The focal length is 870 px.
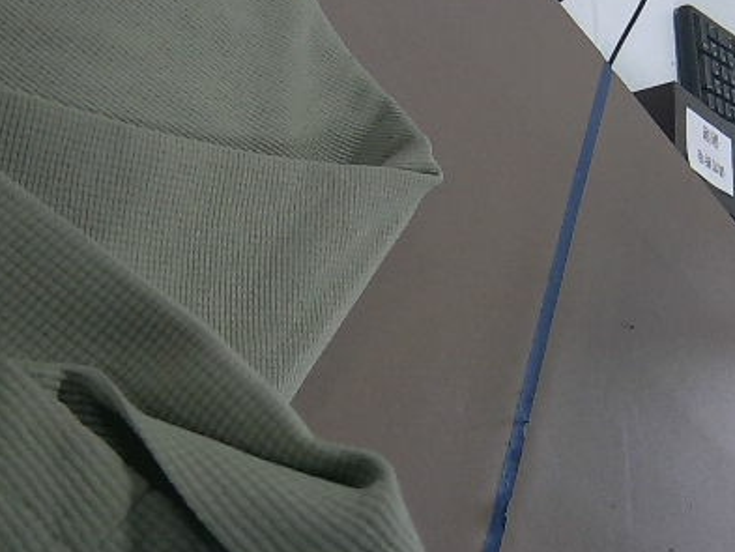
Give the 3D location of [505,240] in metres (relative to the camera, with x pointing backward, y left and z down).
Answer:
(-0.450, -0.072, -0.019)

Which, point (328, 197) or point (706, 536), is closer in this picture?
point (328, 197)

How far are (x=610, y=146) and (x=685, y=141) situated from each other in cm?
11.8

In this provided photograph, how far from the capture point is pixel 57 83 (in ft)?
0.918

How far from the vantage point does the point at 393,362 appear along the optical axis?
381mm

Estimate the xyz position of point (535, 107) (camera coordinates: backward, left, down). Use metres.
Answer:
(-0.485, -0.095, -0.095)

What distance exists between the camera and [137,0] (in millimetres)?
304

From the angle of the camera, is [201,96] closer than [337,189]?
Yes

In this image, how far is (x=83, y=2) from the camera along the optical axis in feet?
0.948

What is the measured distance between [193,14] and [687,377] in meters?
0.415

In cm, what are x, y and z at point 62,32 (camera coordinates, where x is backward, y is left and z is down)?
(-28.2, 10.0, -8.0)

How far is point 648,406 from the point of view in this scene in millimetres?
539

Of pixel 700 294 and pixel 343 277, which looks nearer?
pixel 343 277

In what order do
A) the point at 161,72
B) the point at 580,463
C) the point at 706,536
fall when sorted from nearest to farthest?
the point at 161,72, the point at 580,463, the point at 706,536

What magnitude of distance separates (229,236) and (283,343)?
0.153 feet

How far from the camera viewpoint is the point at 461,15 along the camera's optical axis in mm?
443

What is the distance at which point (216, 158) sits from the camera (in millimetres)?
322

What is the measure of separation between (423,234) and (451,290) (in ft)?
0.103

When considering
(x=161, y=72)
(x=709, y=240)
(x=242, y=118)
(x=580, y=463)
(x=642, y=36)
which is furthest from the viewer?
(x=642, y=36)

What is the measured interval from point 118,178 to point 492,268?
0.210m

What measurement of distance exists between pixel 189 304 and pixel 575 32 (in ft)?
1.085

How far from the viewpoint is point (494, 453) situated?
42.6cm

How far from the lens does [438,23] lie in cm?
42.9
